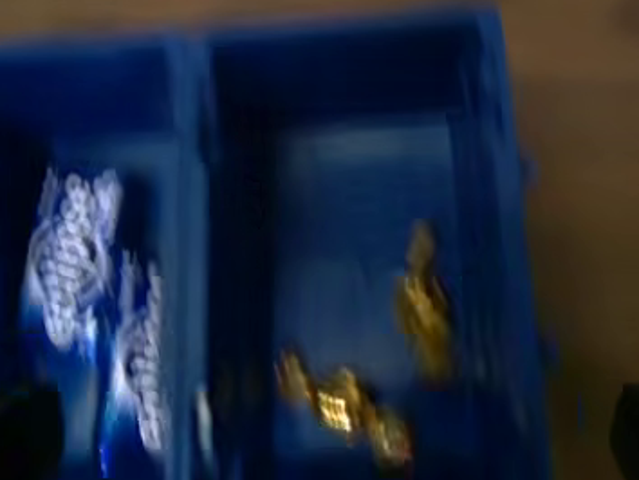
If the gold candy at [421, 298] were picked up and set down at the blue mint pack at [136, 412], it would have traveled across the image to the left.
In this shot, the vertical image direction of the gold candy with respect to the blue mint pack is up.
